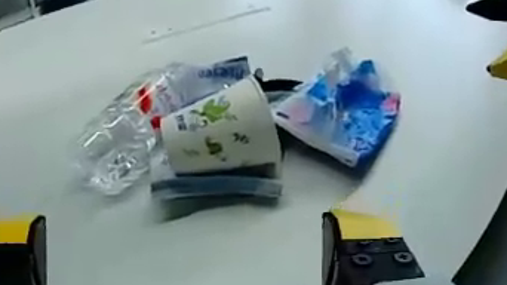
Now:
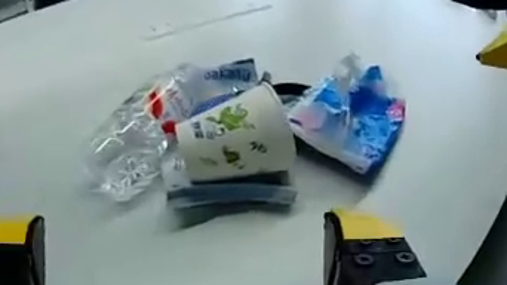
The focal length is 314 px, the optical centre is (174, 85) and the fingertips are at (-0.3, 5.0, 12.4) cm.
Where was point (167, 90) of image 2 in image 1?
[156, 86]
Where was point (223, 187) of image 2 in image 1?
[207, 179]
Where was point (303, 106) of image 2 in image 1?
[291, 100]
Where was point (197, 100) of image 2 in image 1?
[188, 97]
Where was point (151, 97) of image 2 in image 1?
[140, 93]
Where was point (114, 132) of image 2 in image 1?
[103, 127]
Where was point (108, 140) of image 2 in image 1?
[97, 134]
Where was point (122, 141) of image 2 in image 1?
[110, 135]
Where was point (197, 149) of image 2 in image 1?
[181, 141]
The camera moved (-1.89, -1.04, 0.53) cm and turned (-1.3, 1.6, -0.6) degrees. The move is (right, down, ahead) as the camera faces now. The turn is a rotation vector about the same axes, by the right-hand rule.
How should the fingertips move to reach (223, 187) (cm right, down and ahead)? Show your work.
In image 1: (207, 179)
Lens distortion: small
With the camera's turn undone = (207, 179) rotated by (1.3, -1.6, 0.6) degrees = (197, 171)
Parallax in x = 197 - 223 = -26 px
Pixels from centre = 197 - 174 = 23 px
Depth = (focal length · move right - pixels from centre · move ahead) / parallax = (314 · (-1.89) - 23 · 0.53) / (-26) = (-593.46 - 12.19) / (-26) = -605.65 / (-26) = 23.3 cm
Right of the camera ≈ 3.7 cm
Down from the camera ≈ 7.9 cm
Offset = (right, down, depth) - fingertips = (3.7, 7.9, 23.3) - (-0.3, 5.0, 12.4) = (4.0, 2.9, 10.9) cm
Between the fingers? no
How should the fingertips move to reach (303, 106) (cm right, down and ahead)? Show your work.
In image 1: (291, 100)
Lens distortion: too large to triangulate
Estimated depth ≈ 28.5 cm
Right of the camera ≈ 12.4 cm
Down from the camera ≈ 2.0 cm
Offset = (right, down, depth) - fingertips = (12.4, 2.0, 28.5) - (-0.3, 5.0, 12.4) = (12.7, -3.0, 16.1) cm
Between the fingers? no
